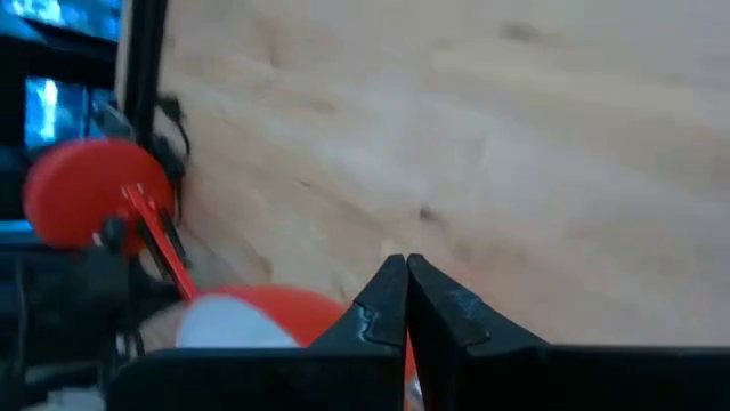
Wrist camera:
Ranking the point at <659, 330> and the point at <278, 39> by depth, the farther comes out as the point at <278, 39>.
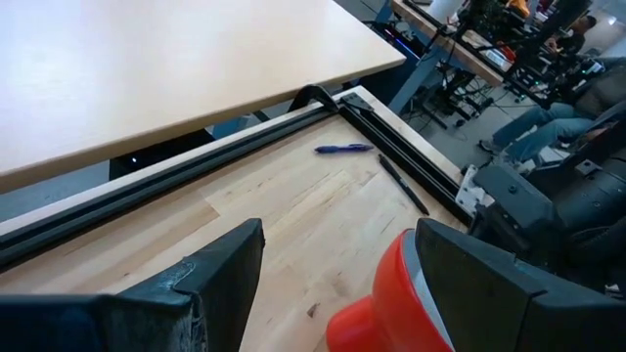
Ranking the point at <267, 67> and the point at <590, 155> by depth, the farther comes out as the point at <267, 67>.
